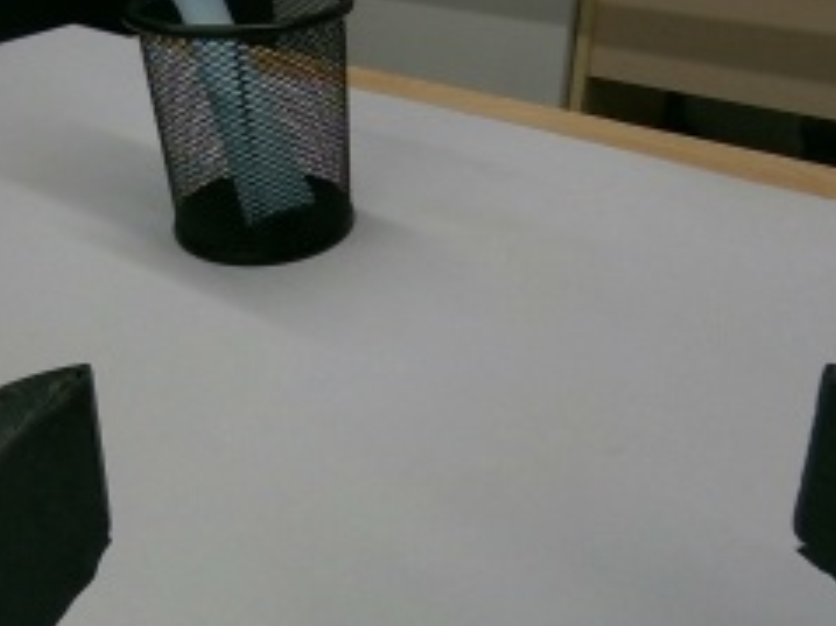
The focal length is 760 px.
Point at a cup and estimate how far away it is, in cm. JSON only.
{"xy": [246, 120], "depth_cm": 28.6}
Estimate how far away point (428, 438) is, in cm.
23.6
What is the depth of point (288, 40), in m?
0.27
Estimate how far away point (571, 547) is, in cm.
20.1
